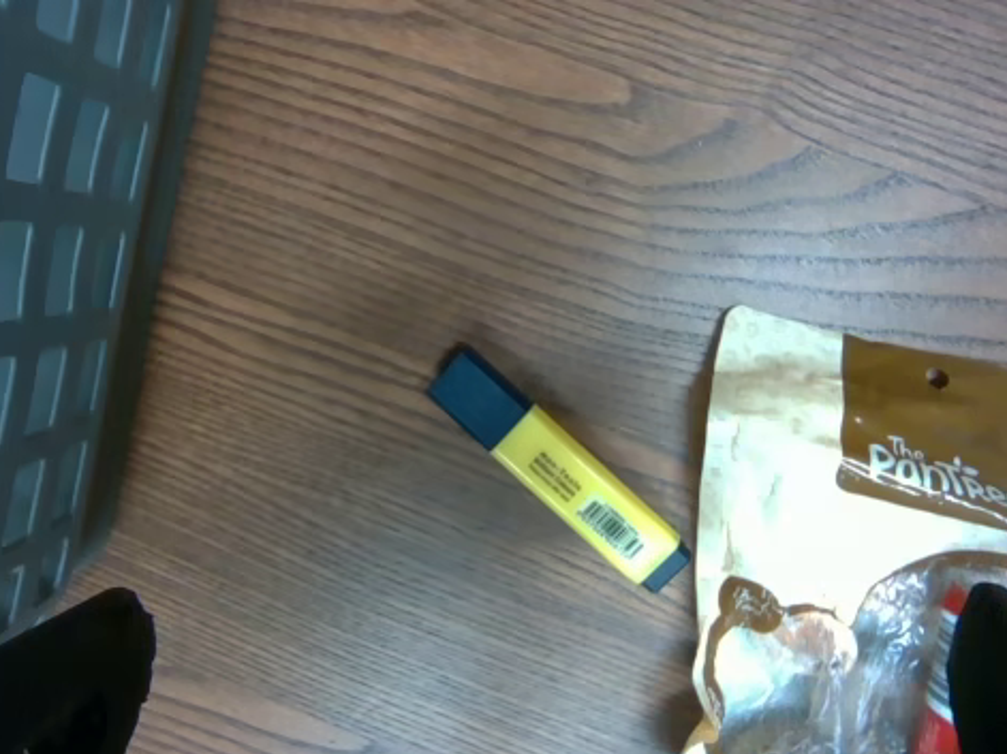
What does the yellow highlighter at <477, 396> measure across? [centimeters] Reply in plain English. Around 2.4 centimeters, I'd say.
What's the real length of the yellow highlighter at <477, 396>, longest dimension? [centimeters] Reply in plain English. Maybe 11.3 centimeters.
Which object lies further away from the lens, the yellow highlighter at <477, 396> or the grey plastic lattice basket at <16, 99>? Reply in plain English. The yellow highlighter is the more distant one.
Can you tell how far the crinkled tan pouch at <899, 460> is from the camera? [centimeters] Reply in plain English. Roughly 22.7 centimeters from the viewpoint.
